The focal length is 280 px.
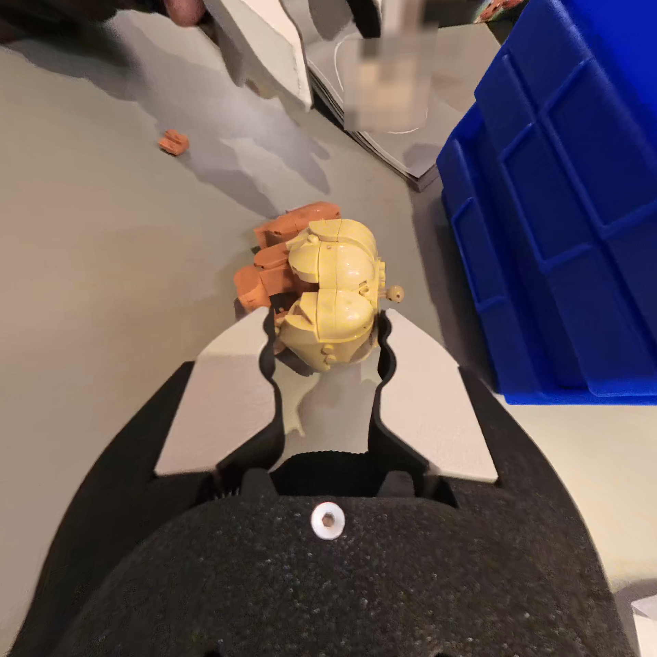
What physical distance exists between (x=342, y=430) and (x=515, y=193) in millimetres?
170

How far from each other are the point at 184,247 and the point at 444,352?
18.4 cm

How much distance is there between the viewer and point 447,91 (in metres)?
0.316

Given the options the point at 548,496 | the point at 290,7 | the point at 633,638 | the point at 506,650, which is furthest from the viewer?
the point at 290,7

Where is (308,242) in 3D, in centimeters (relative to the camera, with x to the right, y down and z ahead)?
(-1.0, -4.0, 13.0)

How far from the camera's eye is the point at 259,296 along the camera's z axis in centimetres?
13.9

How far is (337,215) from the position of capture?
0.176 metres

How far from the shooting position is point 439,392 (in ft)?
0.270

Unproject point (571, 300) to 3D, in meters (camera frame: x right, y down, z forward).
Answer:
(0.113, -0.013, 0.128)

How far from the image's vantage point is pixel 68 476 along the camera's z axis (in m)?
0.140

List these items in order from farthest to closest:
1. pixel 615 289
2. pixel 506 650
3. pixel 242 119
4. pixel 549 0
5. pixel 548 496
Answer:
1. pixel 242 119
2. pixel 549 0
3. pixel 615 289
4. pixel 548 496
5. pixel 506 650

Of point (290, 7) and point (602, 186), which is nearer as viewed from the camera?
point (602, 186)

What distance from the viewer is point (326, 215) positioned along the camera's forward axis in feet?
0.559

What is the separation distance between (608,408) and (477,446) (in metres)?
0.233

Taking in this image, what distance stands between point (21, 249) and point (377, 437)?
0.794 feet

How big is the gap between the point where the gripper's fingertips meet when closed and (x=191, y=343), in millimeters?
92

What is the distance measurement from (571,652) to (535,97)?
21.1 cm

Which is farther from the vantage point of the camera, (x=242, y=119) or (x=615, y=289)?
(x=242, y=119)

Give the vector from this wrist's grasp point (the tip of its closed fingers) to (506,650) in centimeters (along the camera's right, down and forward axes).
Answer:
(2.5, 5.2, -10.7)

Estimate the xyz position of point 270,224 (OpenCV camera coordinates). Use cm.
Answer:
(-3.5, -6.3, 16.8)

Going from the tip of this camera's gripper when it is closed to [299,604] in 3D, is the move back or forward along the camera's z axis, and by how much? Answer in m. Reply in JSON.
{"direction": "back", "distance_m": 0.104}

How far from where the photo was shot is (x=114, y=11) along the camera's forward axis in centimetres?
20.2

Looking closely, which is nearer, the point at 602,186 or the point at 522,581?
the point at 522,581

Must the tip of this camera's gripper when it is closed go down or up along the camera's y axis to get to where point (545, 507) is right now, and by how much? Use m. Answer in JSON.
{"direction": "down", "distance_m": 0.045}

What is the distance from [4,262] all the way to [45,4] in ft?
0.654

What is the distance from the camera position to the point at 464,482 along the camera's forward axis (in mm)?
60

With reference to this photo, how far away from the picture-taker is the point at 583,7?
12.9cm
